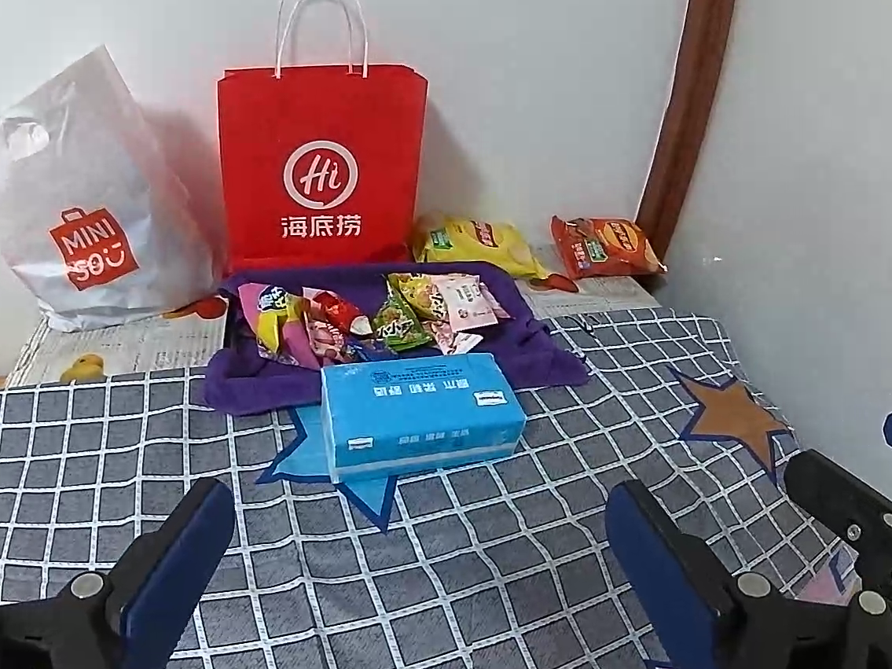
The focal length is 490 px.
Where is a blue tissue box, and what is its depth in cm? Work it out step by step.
Pixel: (426, 412)
Edges: (322, 425), (516, 400)
Size in the image = √((516 − 322)² + (425 − 400)²) = 196 px
Actual size ≈ 15.6 cm
Depth = focal length × actual size / size in the image = 490 × 15.6 / 196 = 39.0 cm
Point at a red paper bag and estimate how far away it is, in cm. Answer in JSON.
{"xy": [317, 145], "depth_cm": 49.1}
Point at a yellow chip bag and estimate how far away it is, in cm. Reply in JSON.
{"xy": [500, 244], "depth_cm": 67.2}
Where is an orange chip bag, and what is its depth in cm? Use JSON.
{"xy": [592, 244], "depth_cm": 71.4}
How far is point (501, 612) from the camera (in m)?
0.293
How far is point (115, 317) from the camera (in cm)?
50.4
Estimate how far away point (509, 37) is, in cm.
54.6
